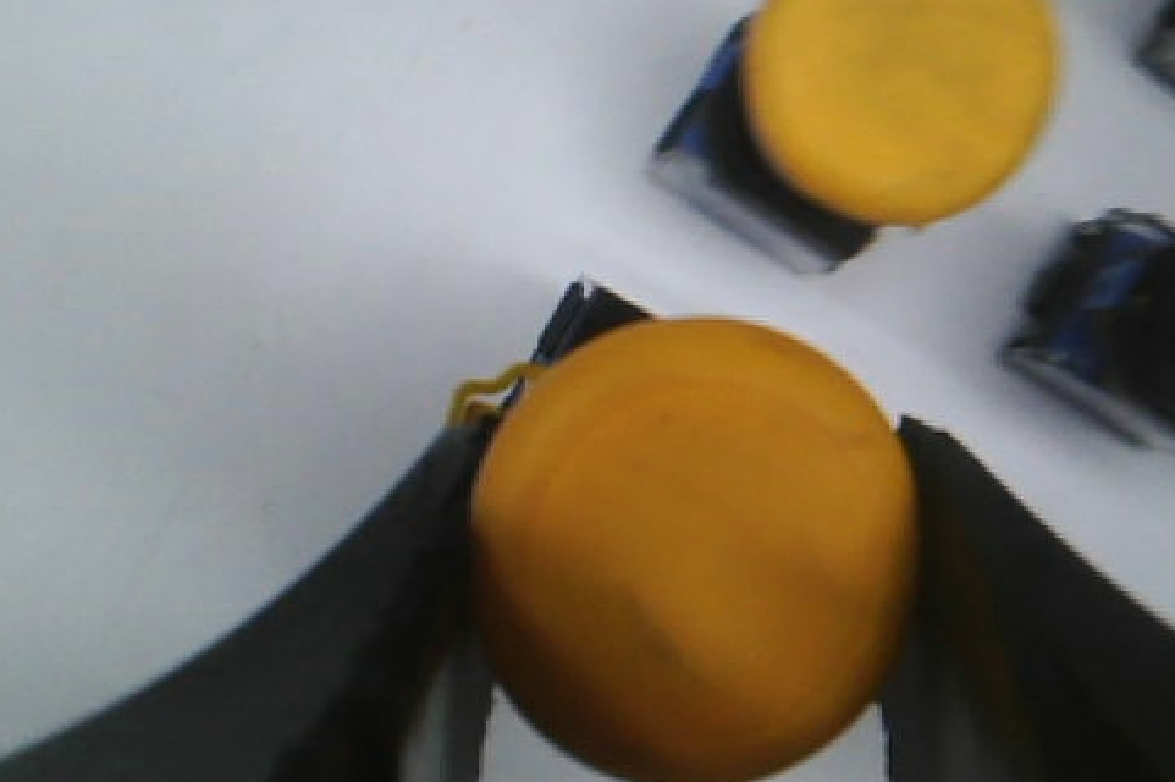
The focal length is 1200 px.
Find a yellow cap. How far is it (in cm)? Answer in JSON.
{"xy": [900, 47], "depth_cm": 13.8}
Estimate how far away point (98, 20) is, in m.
0.196
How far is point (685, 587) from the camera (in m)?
0.102
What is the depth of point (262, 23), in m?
0.200
